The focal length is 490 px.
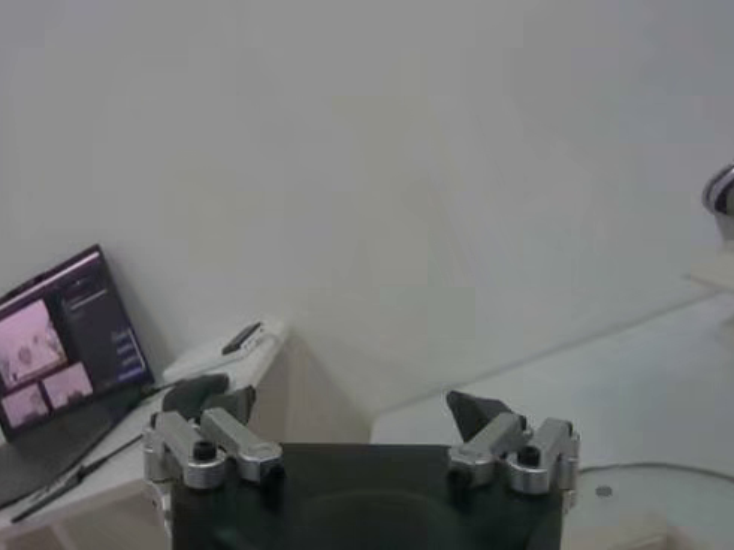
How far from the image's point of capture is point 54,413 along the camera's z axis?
0.83 meters

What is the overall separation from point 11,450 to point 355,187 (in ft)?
2.34

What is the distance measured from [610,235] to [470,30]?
0.33 m

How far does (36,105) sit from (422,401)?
765 mm

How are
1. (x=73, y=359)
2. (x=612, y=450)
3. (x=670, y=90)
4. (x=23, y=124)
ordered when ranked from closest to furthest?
(x=612, y=450) → (x=670, y=90) → (x=23, y=124) → (x=73, y=359)

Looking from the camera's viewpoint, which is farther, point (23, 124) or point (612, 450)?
point (23, 124)

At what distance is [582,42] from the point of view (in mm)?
627

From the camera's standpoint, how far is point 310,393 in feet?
2.66

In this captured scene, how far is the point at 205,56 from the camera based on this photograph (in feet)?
2.25

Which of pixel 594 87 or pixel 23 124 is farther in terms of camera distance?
pixel 23 124

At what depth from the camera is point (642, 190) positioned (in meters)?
0.67

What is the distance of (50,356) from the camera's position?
0.82 m

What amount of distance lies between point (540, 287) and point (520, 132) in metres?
0.22

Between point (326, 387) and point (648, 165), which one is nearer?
point (648, 165)

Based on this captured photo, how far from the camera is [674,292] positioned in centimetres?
69.5

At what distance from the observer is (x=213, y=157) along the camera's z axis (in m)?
0.72

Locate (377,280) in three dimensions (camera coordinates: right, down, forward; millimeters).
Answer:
(14, 8, 745)

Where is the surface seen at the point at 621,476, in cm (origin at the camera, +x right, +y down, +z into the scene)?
(24.5, 19.5, 48.9)

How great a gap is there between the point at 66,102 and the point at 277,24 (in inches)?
14.03

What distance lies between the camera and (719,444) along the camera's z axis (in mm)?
473

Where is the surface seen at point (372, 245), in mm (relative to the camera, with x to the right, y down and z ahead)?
(7, -43, 731)

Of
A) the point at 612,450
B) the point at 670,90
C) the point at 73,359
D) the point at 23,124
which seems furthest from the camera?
the point at 73,359

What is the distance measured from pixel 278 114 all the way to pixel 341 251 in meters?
0.22
